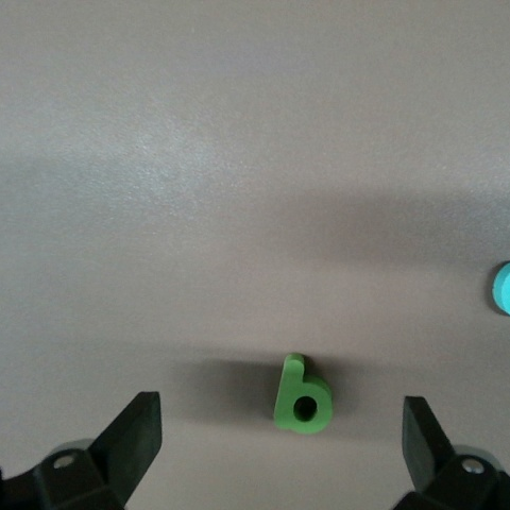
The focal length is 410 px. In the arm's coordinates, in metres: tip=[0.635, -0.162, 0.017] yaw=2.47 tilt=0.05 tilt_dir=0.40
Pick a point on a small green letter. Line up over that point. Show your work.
Small green letter: at (303, 408)
Going straight down, the gripper lands at: (284, 400)
Gap right in the picture ≈ 0.008 m
Gap up in the picture ≈ -0.008 m
Picture right, in the arm's axes = (cos(yaw), sin(yaw)) = (cos(2.47), sin(2.47)) = (-0.783, 0.622)
Picture up, in the arm's axes = (-sin(yaw), cos(yaw)) = (-0.622, -0.783)
Move = gap right * picture right + gap up * picture up = 0.008 * (-0.783, 0.622) + (-0.008) * (-0.622, -0.783) = (-0.001, 0.011) m
Target = tip + move = (0.635, -0.162) + (-0.001, 0.011) = (0.634, -0.151) m
Distance to move = sqrt((-0.001)^2 + 0.011^2) = 0.011 m
Lined up before the move (within 0.02 m)? 0.011 < 0.02, so yes
